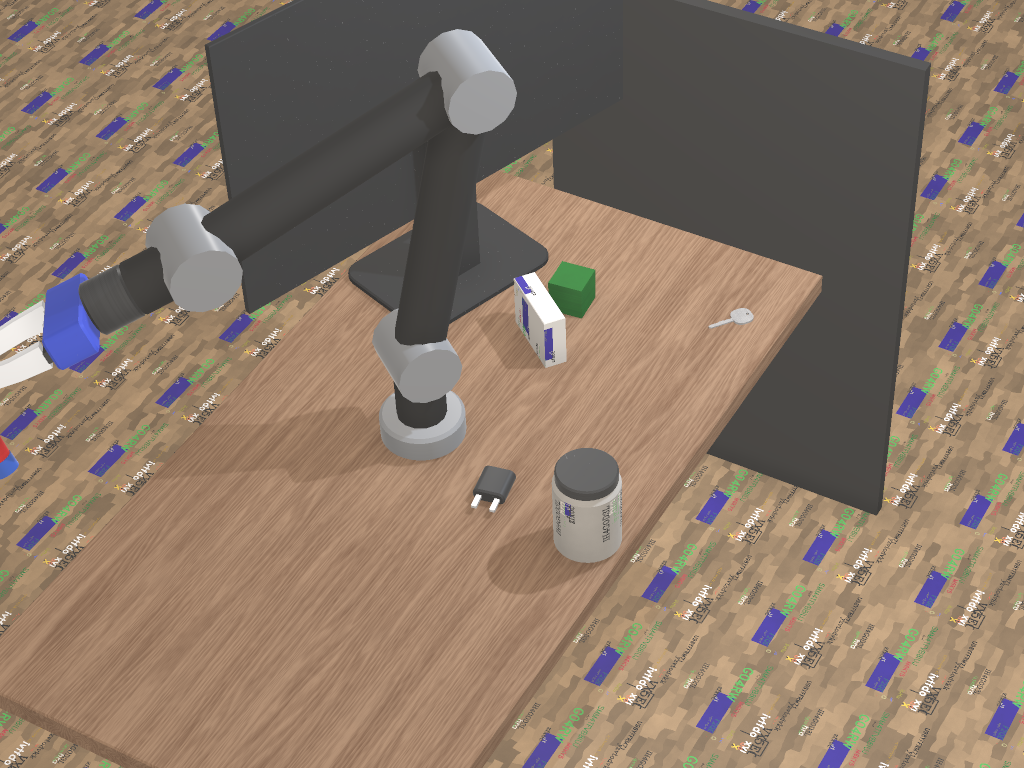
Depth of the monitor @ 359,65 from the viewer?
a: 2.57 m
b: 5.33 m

a

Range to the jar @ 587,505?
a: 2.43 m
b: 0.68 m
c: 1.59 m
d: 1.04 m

a

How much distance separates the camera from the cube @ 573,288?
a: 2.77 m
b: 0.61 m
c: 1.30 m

a

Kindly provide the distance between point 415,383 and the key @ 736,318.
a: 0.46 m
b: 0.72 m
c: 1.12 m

a

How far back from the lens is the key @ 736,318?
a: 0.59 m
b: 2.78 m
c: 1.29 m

b

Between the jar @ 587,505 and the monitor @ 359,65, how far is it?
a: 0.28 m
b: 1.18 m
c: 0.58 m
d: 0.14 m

c

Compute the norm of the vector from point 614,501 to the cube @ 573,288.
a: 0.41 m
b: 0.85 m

a

